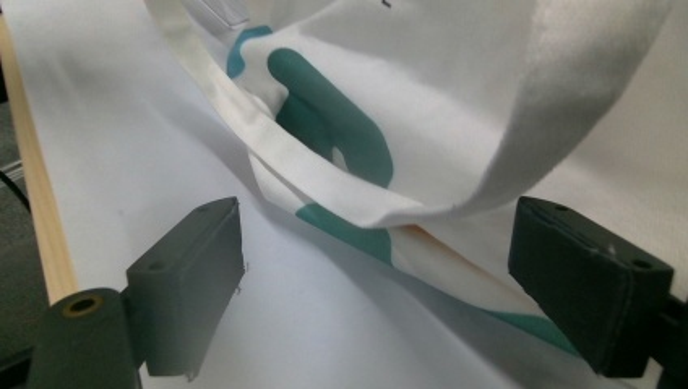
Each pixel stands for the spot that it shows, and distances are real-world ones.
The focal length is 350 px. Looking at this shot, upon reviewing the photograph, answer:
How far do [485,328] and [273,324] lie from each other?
112mm

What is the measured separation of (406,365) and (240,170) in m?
0.167

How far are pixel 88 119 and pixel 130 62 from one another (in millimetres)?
81

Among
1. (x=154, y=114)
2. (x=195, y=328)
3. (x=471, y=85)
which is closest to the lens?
(x=195, y=328)

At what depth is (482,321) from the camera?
18.3 centimetres

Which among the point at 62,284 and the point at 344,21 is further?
the point at 62,284

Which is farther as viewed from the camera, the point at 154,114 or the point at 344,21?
the point at 154,114

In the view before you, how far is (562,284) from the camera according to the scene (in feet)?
0.257

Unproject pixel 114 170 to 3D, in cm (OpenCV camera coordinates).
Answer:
(-17.3, -1.8, 26.5)

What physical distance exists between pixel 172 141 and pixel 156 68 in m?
0.111

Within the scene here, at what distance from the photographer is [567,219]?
83mm

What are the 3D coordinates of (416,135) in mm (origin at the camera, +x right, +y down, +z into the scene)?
(32, -26, 157)

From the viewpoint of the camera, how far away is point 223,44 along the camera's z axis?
0.357 m

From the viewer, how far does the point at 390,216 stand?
0.530 ft

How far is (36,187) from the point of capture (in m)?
0.265

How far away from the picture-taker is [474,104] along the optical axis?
0.481 ft

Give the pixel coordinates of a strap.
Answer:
[518, 138]

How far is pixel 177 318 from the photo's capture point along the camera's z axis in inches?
2.57
